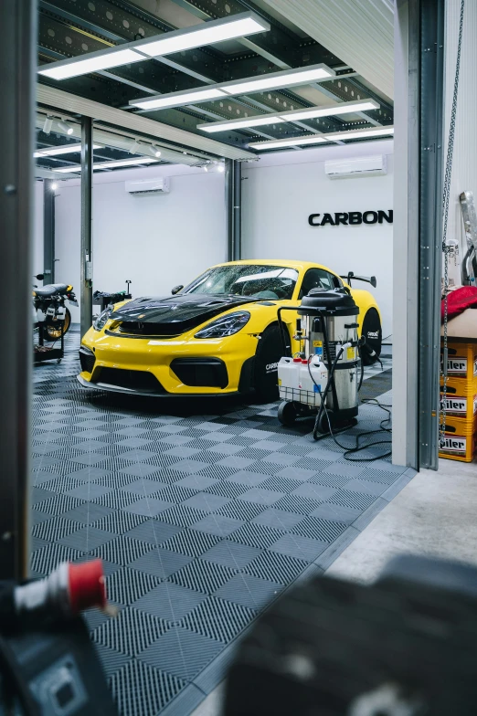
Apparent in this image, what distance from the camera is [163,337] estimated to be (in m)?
4.56

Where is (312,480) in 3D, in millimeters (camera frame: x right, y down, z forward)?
(398, 665, 3158)

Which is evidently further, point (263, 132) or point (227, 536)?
point (263, 132)

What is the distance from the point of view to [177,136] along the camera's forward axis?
9.32 metres

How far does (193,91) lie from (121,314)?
377cm

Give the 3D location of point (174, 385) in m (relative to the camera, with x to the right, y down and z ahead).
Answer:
(-0.49, 0.21, 4.48)

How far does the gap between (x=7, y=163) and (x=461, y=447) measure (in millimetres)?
3302

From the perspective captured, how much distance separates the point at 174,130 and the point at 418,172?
6506 millimetres

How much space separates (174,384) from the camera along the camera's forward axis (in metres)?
4.48

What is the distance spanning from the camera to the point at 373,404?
509cm

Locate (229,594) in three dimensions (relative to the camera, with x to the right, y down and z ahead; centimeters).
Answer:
(-3, 80, 199)

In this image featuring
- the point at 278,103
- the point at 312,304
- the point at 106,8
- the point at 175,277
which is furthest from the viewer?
the point at 175,277

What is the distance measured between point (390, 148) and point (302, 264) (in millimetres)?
5632

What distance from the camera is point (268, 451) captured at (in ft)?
12.1

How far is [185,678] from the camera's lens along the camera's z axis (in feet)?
5.10

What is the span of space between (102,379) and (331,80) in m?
5.19

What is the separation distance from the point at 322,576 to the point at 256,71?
7405 millimetres

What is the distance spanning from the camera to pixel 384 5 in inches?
189

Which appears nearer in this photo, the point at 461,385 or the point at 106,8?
the point at 461,385

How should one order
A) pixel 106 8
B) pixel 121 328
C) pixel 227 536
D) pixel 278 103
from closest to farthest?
pixel 227 536 → pixel 121 328 → pixel 106 8 → pixel 278 103

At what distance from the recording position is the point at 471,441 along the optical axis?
3.64m

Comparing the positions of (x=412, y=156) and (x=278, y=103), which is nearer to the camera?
(x=412, y=156)

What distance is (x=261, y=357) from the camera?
4.75 m
